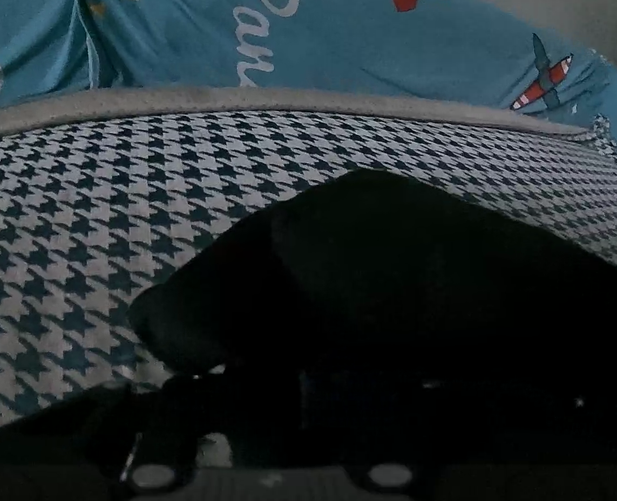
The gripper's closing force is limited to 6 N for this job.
Q1. Which lies at the greater depth: the spot at (76,158) or the spot at (531,185)? Answer in JSON.
A1. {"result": "spot at (531,185)"}

Q2. Quick check: how far is the spot at (531,185) from the spot at (18,221)? I need it in centimeters. Answer in JSON.
A2. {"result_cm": 43.1}

Q3. Based on this photo, what's the distance between the spot at (222,207) and the blue printed bedsheet @ (181,25)? I need it in centimeters. Answer in JSON.
A3. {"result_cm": 19.7}

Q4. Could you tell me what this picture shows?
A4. A large dark object, mostly in shadow, rests on houndstooth-patterned fabric, with blue printed fabric behind it and part of the gripper along the bottom edge.

Q5. Is the spot at (577,44) at a shallower depth than the blue printed bedsheet @ (181,25)? Answer in JSON.
A5. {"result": false}

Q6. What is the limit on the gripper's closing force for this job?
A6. The closing force is limited to 6 N.

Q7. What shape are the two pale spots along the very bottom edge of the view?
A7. Rounded ovals.

